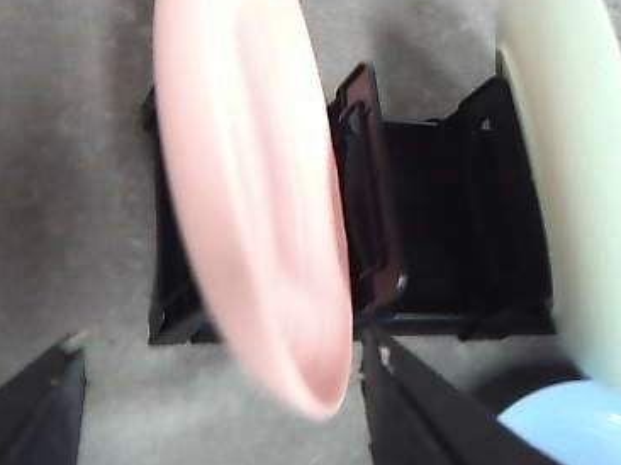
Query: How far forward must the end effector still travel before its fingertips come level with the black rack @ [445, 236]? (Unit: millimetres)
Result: approx. 261 millimetres
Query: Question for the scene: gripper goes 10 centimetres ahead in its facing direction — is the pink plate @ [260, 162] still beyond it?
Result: yes
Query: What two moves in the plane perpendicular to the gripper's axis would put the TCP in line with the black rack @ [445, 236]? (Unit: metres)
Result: right 0.113 metres; down 0.103 metres
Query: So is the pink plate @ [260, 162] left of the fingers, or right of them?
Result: right
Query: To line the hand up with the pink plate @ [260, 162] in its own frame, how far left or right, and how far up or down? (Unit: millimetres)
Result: right 13 millimetres; down 40 millimetres
